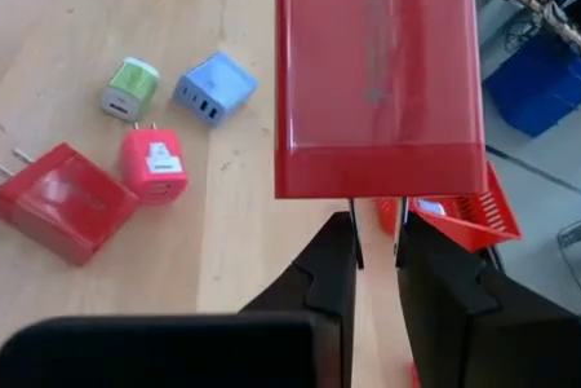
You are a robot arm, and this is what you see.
- width of the blue block at (214, 88) more than 11 centimeters?
- Nope.
- Is the blue block at (214, 88) to the right of the red plug block at (67, 206) or to the left of it, in the image?
- Right.
- If the small red blocky plug adapter at (154, 172) had to go to where the blue block at (214, 88) is, what would the move be in the camera's left/right, up/down and forward/back directions? In centimetres, please.
- Right by 1.4 centimeters, up by 6.4 centimeters, forward by 8.2 centimeters.
- quick depth q: does the red plug block at (67, 206) need to go farther from the cam or closer to the cam to get to the blue block at (214, 88)?
- Farther.
